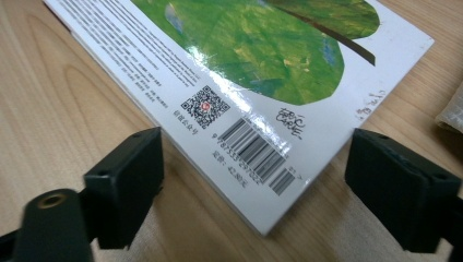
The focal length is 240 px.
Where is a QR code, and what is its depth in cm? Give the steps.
Position in the image: (204, 106)
Edge pixels: (194, 117), (216, 95)
Apparent span = √((216 - 194)² + (117 - 95)²) = 31 px
Real span ≈ 1.4 cm
Distance = focal length · real span / apparent span = 240 · 1.4 / 31 = 10.8 cm
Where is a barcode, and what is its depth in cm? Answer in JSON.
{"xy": [262, 158], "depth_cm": 9.2}
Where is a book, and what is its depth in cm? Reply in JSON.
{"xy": [258, 75], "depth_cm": 10.8}
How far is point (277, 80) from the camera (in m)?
0.107
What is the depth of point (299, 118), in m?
0.099
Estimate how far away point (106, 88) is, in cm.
11.9
